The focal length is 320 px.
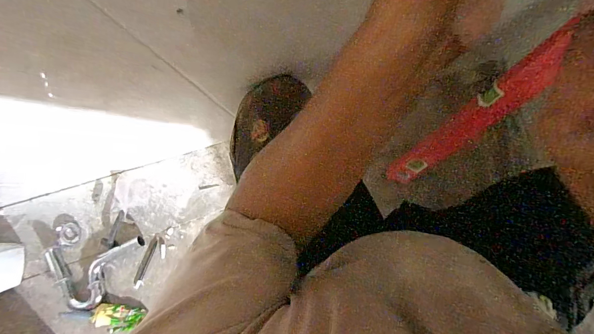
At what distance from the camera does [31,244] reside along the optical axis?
81.3 cm

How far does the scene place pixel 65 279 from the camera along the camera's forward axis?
0.795 m

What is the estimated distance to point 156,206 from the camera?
2.687 feet

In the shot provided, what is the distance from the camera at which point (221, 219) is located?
0.300m

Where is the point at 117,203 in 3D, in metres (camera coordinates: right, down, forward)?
(-0.494, 0.096, 0.807)

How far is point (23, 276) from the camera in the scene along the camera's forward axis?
804mm

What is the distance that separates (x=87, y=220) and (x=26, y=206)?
0.177m

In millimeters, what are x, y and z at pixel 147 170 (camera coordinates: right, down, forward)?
(-423, 9, 825)

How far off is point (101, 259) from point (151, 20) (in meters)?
0.742

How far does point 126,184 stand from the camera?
2.669ft

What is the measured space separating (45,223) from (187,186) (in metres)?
0.399

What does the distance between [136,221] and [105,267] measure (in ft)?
0.449

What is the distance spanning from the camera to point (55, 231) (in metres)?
0.812

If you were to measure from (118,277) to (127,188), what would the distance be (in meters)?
0.235

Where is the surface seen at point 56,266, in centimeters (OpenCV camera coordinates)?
(-64.3, 25.4, 78.4)

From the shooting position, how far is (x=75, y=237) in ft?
2.654

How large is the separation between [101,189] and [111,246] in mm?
152

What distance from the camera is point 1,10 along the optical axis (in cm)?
62.3
